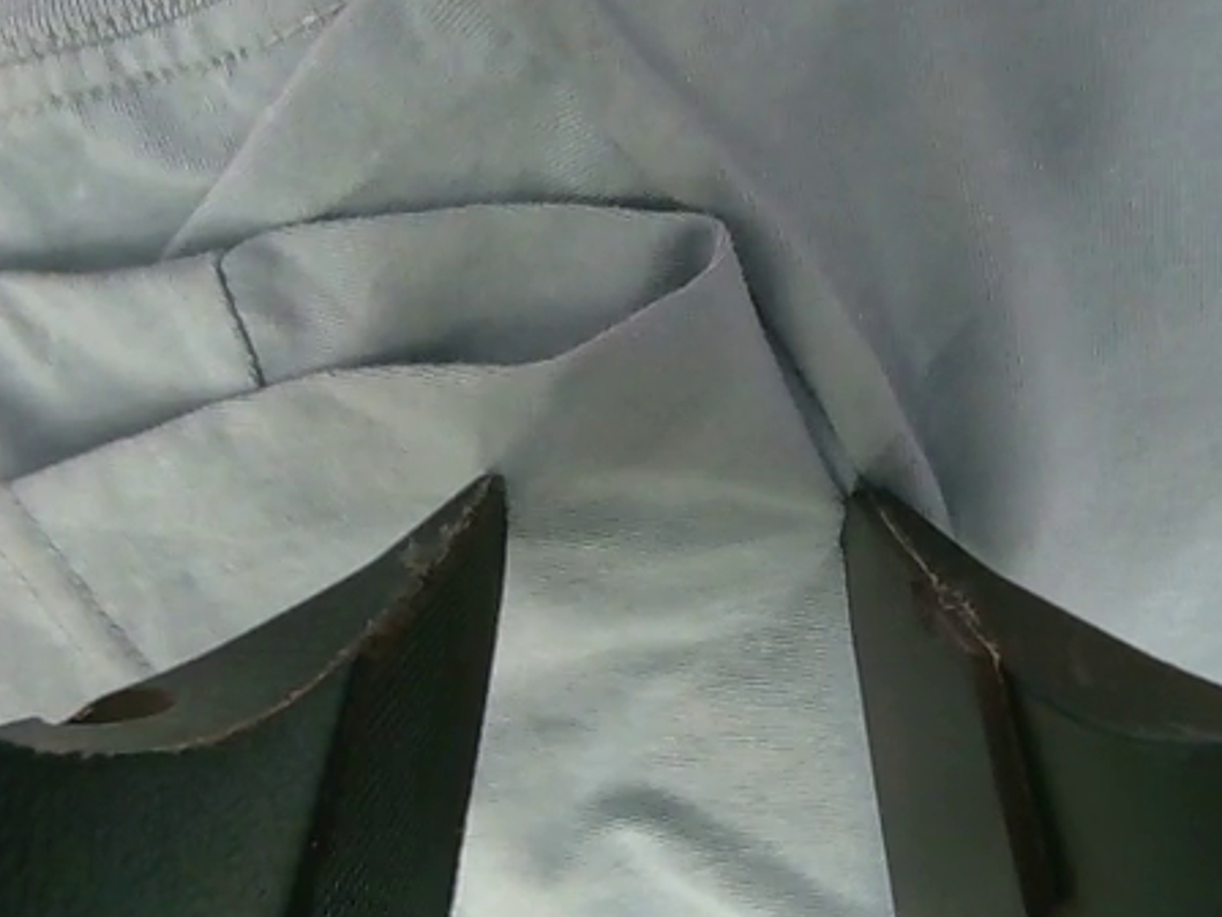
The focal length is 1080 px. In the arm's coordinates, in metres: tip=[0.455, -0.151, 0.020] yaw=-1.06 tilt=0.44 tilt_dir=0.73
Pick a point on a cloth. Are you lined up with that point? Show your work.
Cloth: at (672, 124)
Going straight down, the gripper lands at: (685, 513)
Gap right in the picture: about -0.002 m
Gap up in the picture: about 0.052 m
Picture right, in the arm's axes = (cos(yaw), sin(yaw)) = (cos(-1.06), sin(-1.06)) = (0.489, -0.872)
Picture up, in the arm's axes = (-sin(yaw), cos(yaw)) = (0.872, 0.489)
Move = gap right * picture right + gap up * picture up = -0.002 * (0.489, -0.872) + 0.052 * (0.872, 0.489) = (0.044, 0.027) m
New position = tip + move = (0.455, -0.151) + (0.044, 0.027) = (0.499, -0.124) m
Distance to move = sqrt(0.044^2 + 0.027^2) = 0.052 m
Lined up (within 0.02 m)? 0.052 >= 0.02, so no
